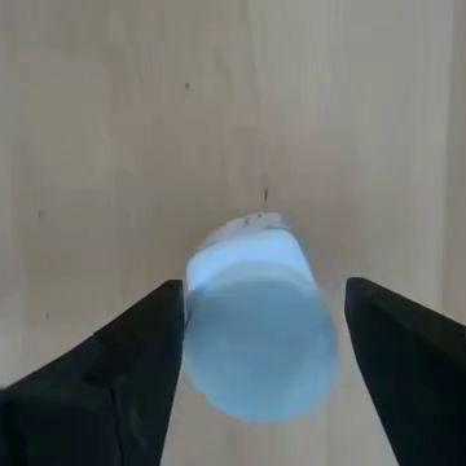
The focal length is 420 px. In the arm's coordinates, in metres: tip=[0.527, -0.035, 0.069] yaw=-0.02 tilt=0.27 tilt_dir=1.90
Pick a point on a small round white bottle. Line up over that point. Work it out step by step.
Small round white bottle: at (258, 322)
Where the gripper would land: (265, 302)
Offset right in the picture ≈ -0.002 m
Offset up in the picture ≈ -0.003 m
Picture right, in the arm's axes = (cos(yaw), sin(yaw)) = (cos(-0.02), sin(-0.02)) = (1.000, -0.020)
Picture up, in the arm's axes = (-sin(yaw), cos(yaw)) = (0.020, 1.000)
Move = offset right × picture right + offset up × picture up = -0.002 × (1.000, -0.020) + (-0.003) × (0.020, 1.000) = (-0.002, -0.003) m
New position = tip + move = (0.527, -0.035) + (-0.002, -0.003) = (0.525, -0.038) m
Length of the move = √((-0.002)² + (-0.003)²) = 0.004 m
Lined up before the move (within 0.02 m)? 0.004 < 0.02, so yes
